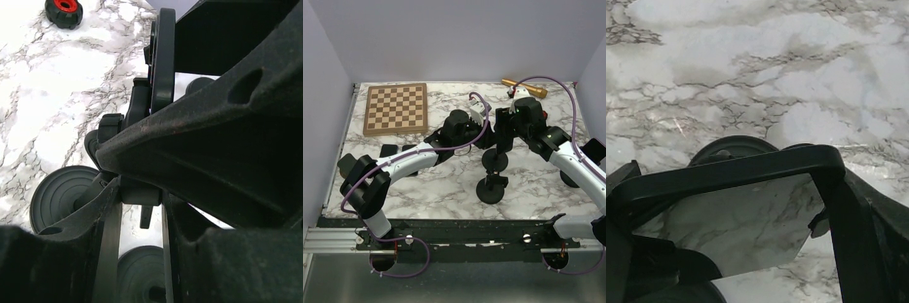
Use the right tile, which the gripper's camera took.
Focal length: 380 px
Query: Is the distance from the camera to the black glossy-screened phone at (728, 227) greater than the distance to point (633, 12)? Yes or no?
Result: no
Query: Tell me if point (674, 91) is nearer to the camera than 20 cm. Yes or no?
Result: no
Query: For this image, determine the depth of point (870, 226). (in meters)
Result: 0.093 m
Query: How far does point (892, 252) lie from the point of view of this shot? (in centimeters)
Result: 8.0 cm
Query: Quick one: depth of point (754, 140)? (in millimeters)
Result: 363 mm
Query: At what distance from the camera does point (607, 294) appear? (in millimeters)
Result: 113 mm
